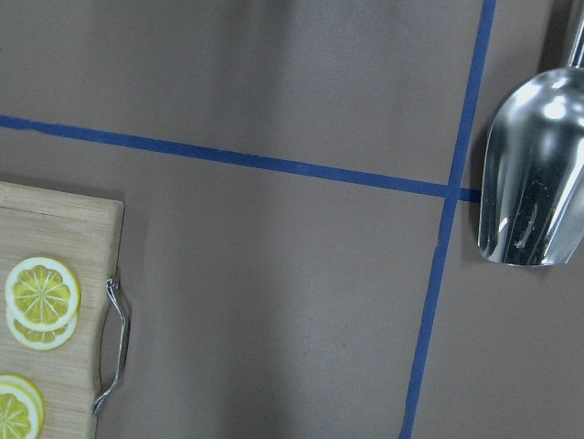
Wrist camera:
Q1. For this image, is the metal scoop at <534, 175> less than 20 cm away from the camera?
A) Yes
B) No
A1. B) No

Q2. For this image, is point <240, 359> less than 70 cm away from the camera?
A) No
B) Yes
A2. B) Yes

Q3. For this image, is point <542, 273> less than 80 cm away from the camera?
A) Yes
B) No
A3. A) Yes

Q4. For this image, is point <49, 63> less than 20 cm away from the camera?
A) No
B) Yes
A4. A) No

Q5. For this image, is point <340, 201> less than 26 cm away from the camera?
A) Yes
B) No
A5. B) No

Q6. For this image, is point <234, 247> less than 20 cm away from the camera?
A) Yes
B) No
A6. B) No

